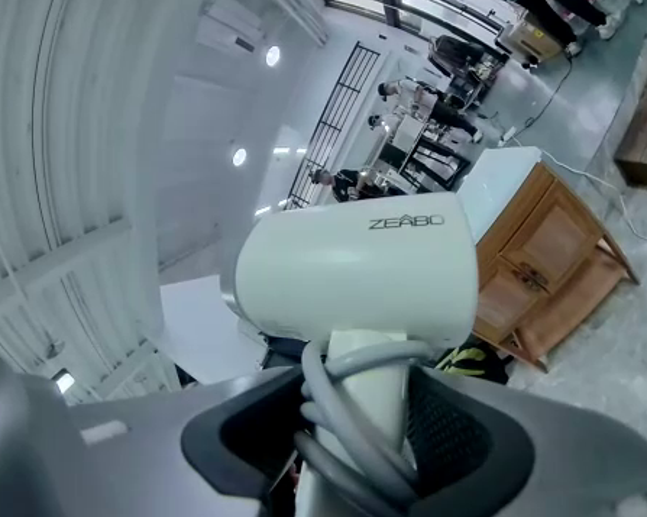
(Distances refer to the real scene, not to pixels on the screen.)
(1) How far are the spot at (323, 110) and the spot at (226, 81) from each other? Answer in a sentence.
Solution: The distance of the spot at (323, 110) from the spot at (226, 81) is about 283 cm.
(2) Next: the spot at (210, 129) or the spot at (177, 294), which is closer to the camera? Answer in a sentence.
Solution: Between the spot at (210, 129) and the spot at (177, 294), the lens is nearest to the spot at (177, 294).
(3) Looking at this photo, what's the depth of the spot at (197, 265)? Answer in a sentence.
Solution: In camera coordinates, the spot at (197, 265) has a depth of 751 cm.
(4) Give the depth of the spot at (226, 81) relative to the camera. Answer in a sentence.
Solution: Along the camera's viewing axis, the spot at (226, 81) is 460 cm out.
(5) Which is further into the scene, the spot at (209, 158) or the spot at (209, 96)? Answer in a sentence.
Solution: Depth comparison of the spot at (209, 158) and the spot at (209, 96): the farther is the spot at (209, 158).
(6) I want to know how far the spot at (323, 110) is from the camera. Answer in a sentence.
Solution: The camera sees the spot at (323, 110) at a depth of 589 cm.
